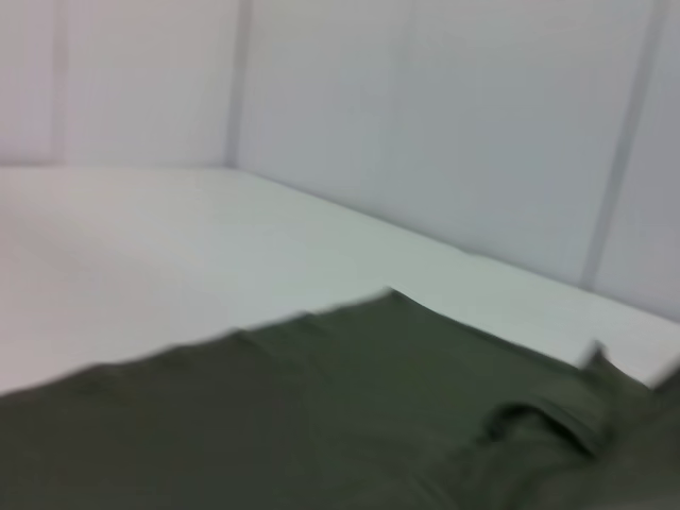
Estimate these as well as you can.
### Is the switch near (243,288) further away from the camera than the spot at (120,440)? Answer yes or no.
Not in the image.

### please estimate depth for the spot at (604,197)
Report lengths in centimetres. Leave out the unit.
93

### How far is the cloth near (320,415) to the spot at (455,206), in centimetres? Leave out the unit.
69

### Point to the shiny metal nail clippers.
Not in this picture.

